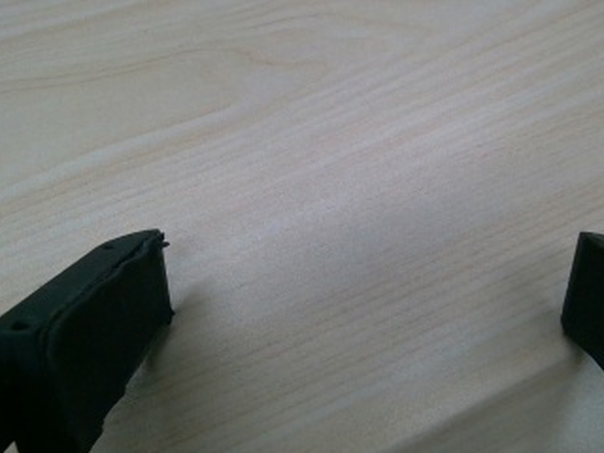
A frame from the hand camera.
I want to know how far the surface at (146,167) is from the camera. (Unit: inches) 4.7 in
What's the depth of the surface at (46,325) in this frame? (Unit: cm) 5.9 cm
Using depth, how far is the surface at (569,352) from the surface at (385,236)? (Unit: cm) 5.0 cm
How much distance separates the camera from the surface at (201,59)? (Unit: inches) 5.4 in
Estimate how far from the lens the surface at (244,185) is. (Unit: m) 0.115 m
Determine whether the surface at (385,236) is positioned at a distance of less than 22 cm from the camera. yes
